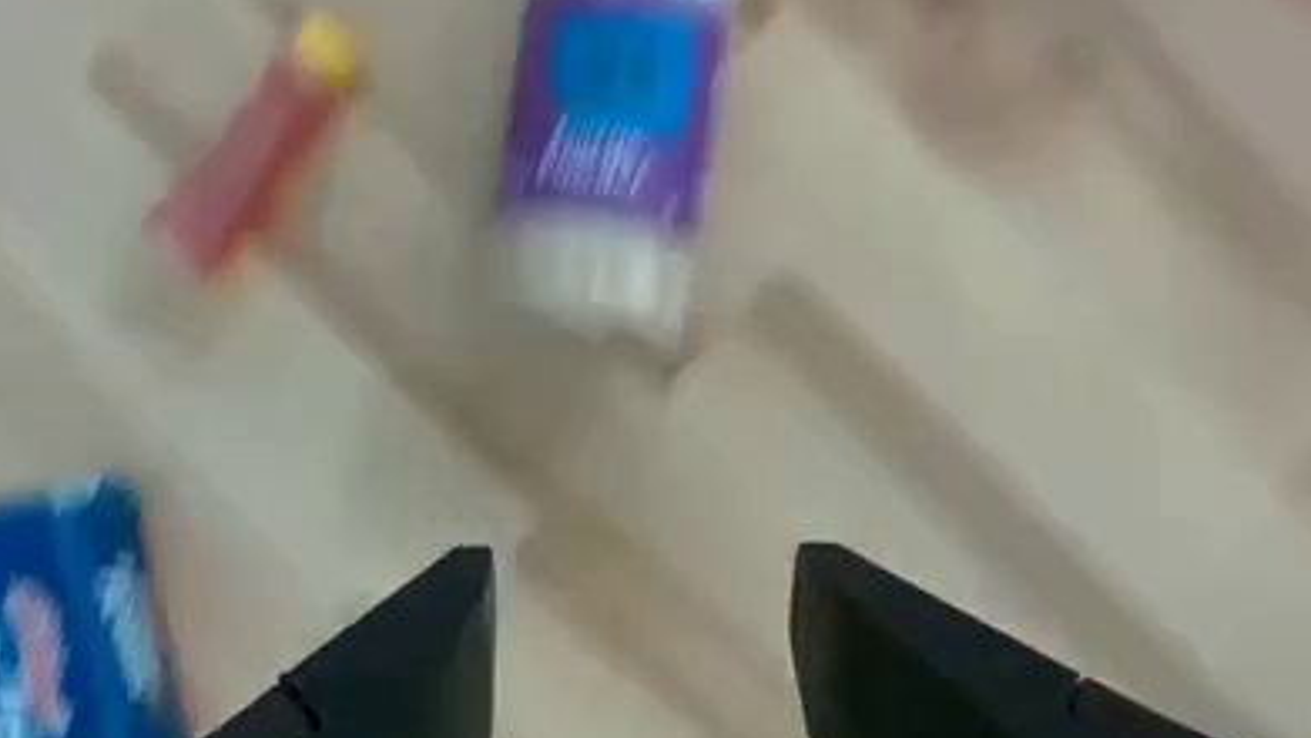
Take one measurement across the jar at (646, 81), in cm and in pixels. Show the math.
Physical size: about 4.3 cm
Edges: (517, 62), (719, 92)
Size in the image = sqrt((719 - 517)^2 + (92 - 62)^2) = 204 px
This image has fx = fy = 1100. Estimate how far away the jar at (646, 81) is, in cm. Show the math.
Depth = focal length * physical size / size in the image = 1100 * 4.3 / 204 = 23.2 cm
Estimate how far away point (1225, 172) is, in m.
0.267
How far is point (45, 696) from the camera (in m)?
0.232
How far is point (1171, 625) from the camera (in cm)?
27.3
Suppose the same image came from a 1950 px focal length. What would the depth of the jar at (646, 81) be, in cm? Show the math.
Depth = focal length * physical size / size in the image = 1950 * 4.3 / 204 = 41.1 cm
